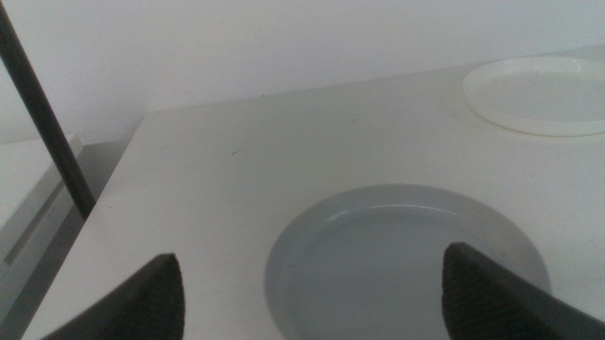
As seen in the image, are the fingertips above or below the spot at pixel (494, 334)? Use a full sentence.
In the image, the fingertips are above the spot at pixel (494, 334).

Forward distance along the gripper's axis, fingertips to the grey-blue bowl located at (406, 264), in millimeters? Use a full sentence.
Moving straight along its axis, the tool tip reaches the level of the grey-blue bowl located at (406, 264) after 164 millimeters.

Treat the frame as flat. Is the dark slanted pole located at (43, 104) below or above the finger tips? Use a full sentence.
In the frame, the dark slanted pole located at (43, 104) is above the finger tips.

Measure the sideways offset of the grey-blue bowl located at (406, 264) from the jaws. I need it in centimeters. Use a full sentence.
The arm's lateral step to align the jaws with the grey-blue bowl located at (406, 264) is 7.2 centimeters right.

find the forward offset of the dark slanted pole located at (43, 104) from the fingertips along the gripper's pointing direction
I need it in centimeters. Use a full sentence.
The remaining forward travel before the fingers are even with the dark slanted pole located at (43, 104) is 26.4 centimeters.

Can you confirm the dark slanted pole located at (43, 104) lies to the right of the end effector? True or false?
false

